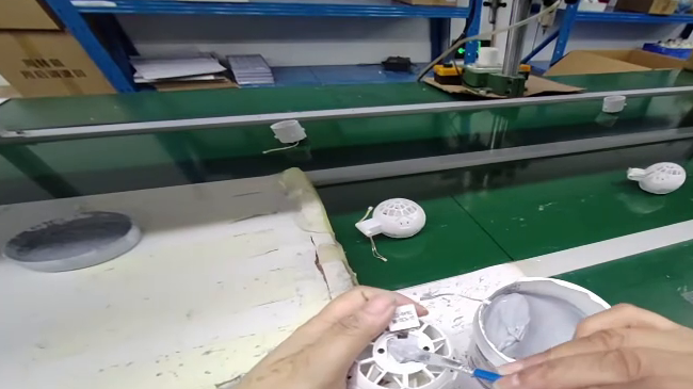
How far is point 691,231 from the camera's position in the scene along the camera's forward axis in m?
0.35

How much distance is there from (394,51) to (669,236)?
2.74 metres

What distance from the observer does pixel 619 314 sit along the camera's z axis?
0.331ft

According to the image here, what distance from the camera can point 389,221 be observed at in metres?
0.41

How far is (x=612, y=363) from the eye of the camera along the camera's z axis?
0.07m

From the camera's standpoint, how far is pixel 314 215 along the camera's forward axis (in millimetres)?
425

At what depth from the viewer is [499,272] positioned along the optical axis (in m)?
0.33

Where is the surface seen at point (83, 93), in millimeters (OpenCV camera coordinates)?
(-1117, -540, 2188)

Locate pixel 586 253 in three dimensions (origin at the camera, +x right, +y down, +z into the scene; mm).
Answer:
(285, 83, 340)

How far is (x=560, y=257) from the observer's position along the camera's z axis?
1.111ft

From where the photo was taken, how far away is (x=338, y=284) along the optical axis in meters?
0.31

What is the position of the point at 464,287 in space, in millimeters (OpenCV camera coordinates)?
(114, 122, 311)

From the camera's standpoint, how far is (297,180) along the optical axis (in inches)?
21.34
